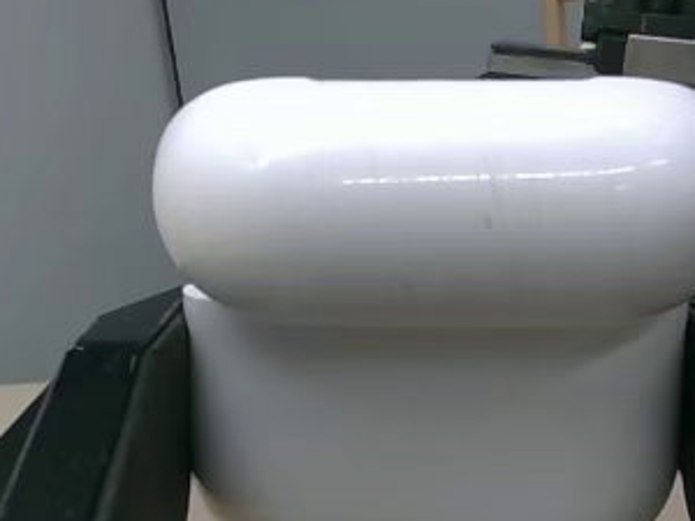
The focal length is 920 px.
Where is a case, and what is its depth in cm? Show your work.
Location: (445, 334)
Edge pixels: (189, 326), (685, 323)
Size in pixels = √((685 - 189)² + (326 - 323)²) = 496 px
True size ≈ 4.7 cm
Depth = focal length · true size / size in pixels = 920 · 4.7 / 496 = 8.7 cm
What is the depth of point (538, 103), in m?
0.075
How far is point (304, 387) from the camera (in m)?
0.086
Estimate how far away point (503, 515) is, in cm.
9.0
